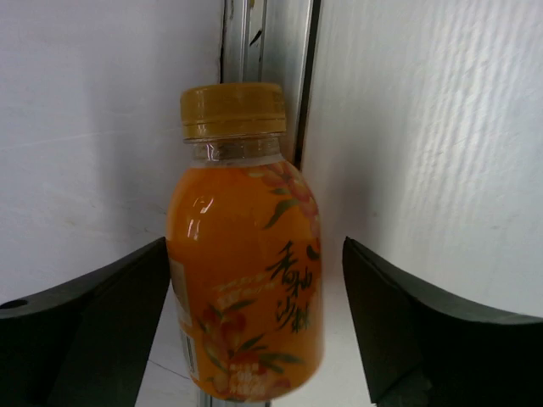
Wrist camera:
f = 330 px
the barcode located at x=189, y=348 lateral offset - left by 2.2 centimetres
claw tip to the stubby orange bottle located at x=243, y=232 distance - 5.3 centimetres
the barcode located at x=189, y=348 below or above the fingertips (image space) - below
